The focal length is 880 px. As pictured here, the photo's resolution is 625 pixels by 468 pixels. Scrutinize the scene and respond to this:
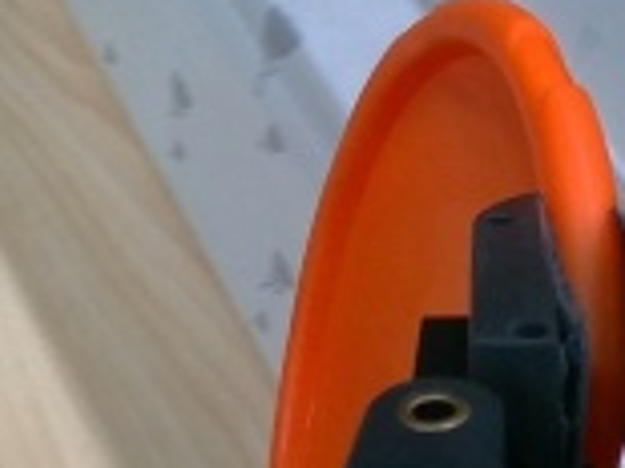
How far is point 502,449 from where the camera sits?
6.7 cm

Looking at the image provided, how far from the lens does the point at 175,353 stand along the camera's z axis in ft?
1.495

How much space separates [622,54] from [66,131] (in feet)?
1.078

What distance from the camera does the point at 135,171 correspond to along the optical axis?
49.7 centimetres

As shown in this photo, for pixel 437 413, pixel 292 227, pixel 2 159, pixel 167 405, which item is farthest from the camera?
pixel 2 159

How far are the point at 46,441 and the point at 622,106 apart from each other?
1.247 feet

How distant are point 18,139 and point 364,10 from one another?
0.728 ft

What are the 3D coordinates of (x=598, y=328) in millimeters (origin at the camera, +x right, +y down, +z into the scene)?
(31, 10, 92)

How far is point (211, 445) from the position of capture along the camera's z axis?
43.9 cm

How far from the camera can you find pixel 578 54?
0.565 meters

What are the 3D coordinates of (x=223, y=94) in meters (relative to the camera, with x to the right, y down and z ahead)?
(-0.034, -0.057, 0.375)

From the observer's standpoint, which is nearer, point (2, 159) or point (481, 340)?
point (481, 340)

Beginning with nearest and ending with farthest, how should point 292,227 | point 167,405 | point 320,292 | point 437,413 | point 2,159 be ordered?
point 437,413 < point 320,292 < point 292,227 < point 167,405 < point 2,159

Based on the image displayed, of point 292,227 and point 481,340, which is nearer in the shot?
point 481,340

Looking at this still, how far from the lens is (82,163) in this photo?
494mm

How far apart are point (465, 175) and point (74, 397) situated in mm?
296

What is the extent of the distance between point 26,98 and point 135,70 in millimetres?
71

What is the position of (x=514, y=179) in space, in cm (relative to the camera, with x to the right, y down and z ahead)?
(4.1, -1.1, 17.5)

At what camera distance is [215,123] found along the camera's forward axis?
39.6 cm

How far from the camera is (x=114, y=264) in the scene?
1.546ft

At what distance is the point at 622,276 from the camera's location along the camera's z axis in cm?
9.8

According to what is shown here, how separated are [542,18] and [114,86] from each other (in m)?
0.277
